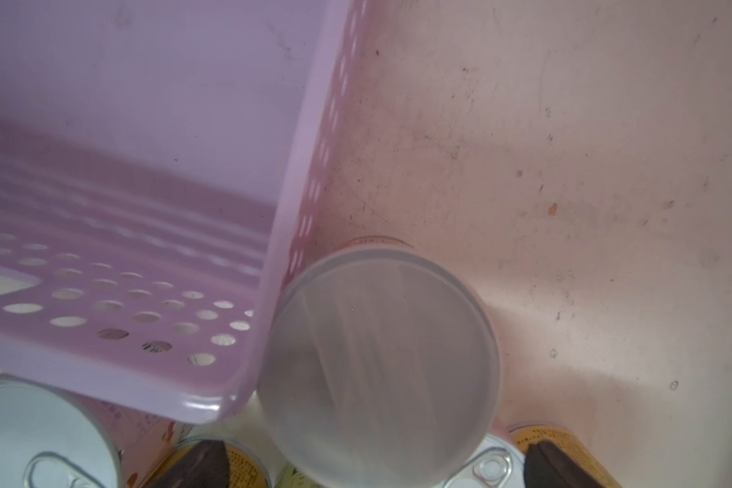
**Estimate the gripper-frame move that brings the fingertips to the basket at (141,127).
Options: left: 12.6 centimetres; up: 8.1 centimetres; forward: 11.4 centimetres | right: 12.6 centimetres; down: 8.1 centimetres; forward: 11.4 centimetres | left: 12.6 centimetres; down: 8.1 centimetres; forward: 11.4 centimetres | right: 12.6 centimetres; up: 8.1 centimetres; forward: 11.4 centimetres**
left: 12.6 centimetres; up: 8.1 centimetres; forward: 11.4 centimetres

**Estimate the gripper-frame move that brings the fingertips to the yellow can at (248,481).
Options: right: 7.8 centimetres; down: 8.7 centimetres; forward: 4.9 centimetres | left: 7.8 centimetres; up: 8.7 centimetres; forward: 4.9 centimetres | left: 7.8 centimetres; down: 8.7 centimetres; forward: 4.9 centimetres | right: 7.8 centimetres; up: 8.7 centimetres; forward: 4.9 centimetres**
left: 7.8 centimetres; down: 8.7 centimetres; forward: 4.9 centimetres

